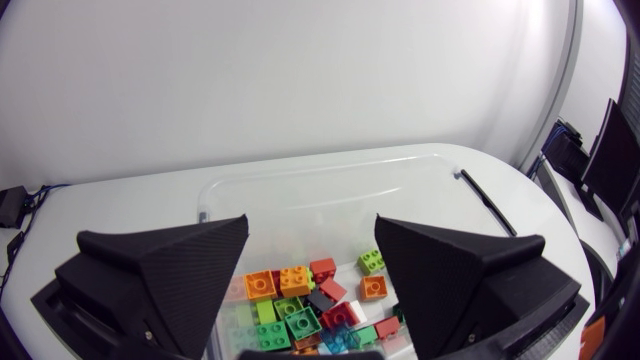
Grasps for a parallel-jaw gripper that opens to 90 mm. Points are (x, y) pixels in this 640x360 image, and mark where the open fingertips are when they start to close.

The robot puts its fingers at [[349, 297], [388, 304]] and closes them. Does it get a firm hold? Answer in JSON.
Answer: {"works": false, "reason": "blocked"}

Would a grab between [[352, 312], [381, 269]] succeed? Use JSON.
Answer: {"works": false, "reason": "blocked"}

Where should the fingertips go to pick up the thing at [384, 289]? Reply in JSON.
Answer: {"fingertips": [[351, 288], [389, 294]]}

